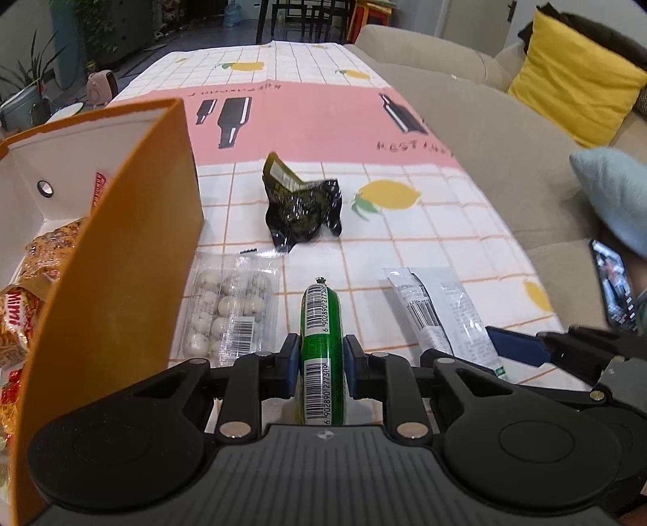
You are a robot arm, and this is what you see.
Seen from the camera, the black crumpled snack bag @ x=303, y=206 lies at a depth of 0.235 metres.
Of the surface at x=138, y=267 and the lemon-print grid cloth @ x=445, y=239, the lower depth value goes to the surface at x=138, y=267.
Between the open orange box @ x=113, y=259 and the green sausage stick @ x=322, y=324, the one closer to the camera is the open orange box.
The vector from the surface at x=266, y=360 to the green sausage stick @ x=322, y=324 has a length of 0.046 metres.
The image puts the beige sofa @ x=506, y=162 at a depth of 0.411 metres.
